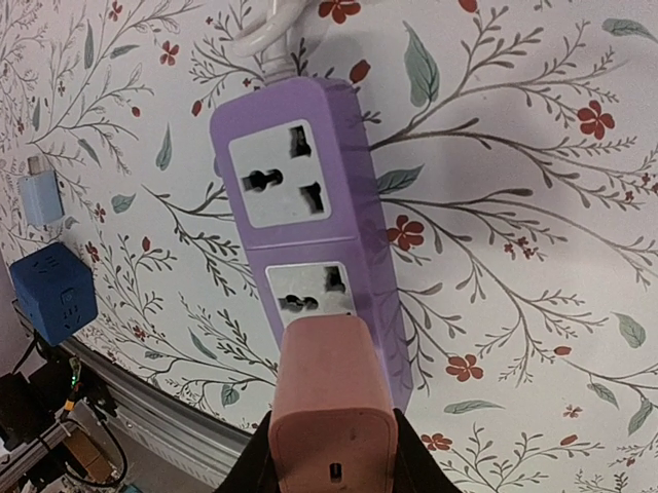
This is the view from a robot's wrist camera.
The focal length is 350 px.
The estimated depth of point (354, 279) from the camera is 12.3 cm.
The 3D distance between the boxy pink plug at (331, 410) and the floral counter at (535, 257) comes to 10.4 cm.
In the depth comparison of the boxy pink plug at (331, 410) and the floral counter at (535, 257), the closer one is the boxy pink plug.
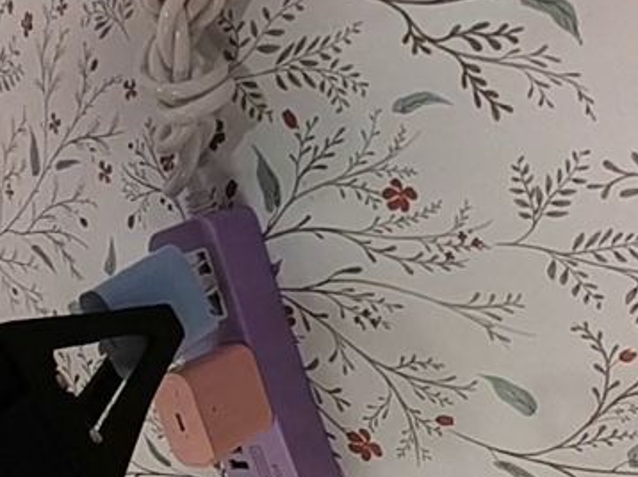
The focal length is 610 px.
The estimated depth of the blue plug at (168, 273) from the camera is 24.4 cm.
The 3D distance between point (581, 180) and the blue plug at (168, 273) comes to 16.4 cm.
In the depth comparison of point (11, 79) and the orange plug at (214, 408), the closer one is the orange plug at (214, 408).
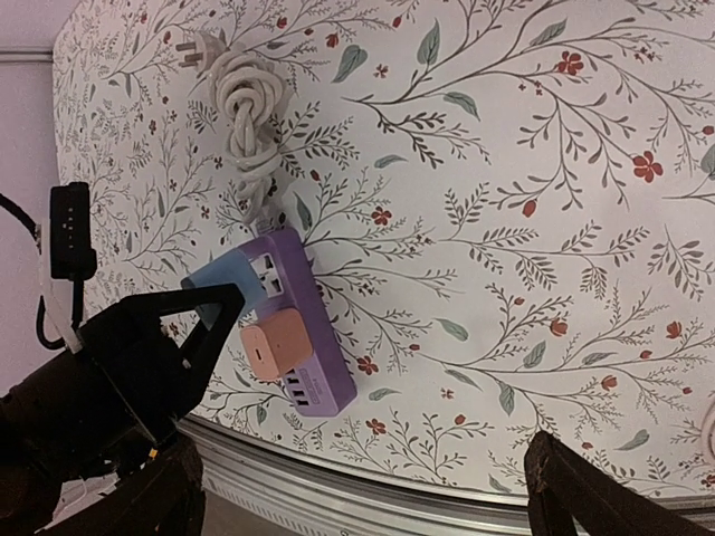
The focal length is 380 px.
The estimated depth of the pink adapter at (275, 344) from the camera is 25.6 cm.
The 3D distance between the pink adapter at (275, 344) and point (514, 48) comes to 24.9 cm.
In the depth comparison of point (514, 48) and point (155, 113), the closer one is point (514, 48).
